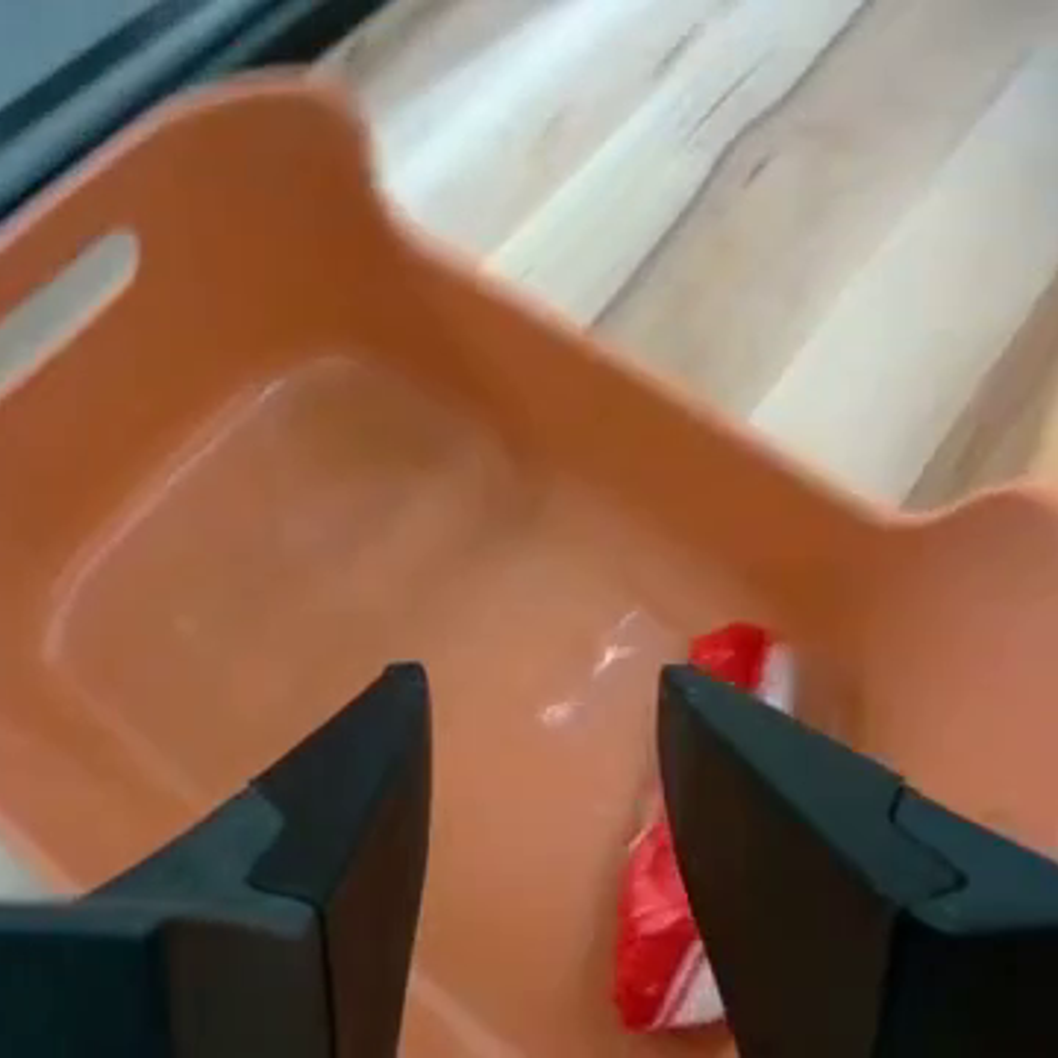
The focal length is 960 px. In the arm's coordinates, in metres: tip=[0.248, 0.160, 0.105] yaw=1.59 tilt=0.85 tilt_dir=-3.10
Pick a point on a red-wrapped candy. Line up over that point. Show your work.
Red-wrapped candy: at (648, 936)
Where the gripper would land: (521, 864)
Gap right in the picture ≈ 0.024 m
Gap up in the picture ≈ -0.015 m
Picture right, in the arm's axes = (cos(yaw), sin(yaw)) = (cos(1.59), sin(1.59)) = (-0.019, 1.000)
Picture up, in the arm's axes = (-sin(yaw), cos(yaw)) = (-1.000, -0.019)
Move = gap right × picture right + gap up × picture up = 0.024 × (-0.019, 1.000) + (-0.015) × (-1.000, -0.019) = (0.015, 0.024) m
New position = tip + move = (0.248, 0.160) + (0.015, 0.024) = (0.263, 0.184) m
Length of the move = √(0.015² + 0.024²) = 0.028 m
Lined up before moving (within 0.02 m)? 0.028 ≥ 0.02, so no
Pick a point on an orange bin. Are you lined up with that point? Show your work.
Orange bin: at (101, 501)
Where the gripper would land: (521, 864)
Gap right in the picture ≈ -0.098 m
Gap up in the picture ≈ 0.082 m
Picture right, in the arm's axes = (cos(yaw), sin(yaw)) = (cos(1.59), sin(1.59)) = (-0.019, 1.000)
Picture up, in the arm's axes = (-sin(yaw), cos(yaw)) = (-1.000, -0.019)
Move = gap right × picture right + gap up × picture up = -0.098 × (-0.019, 1.000) + 0.082 × (-1.000, -0.019) = (-0.080, -0.100) m
New position = tip + move = (0.248, 0.160) + (-0.080, -0.100) = (0.168, 0.060) m
Length of the move = √((-0.080)² + (-0.100)²) = 0.128 m
Lined up (within 0.02 m)? 0.128 ≥ 0.02, so no
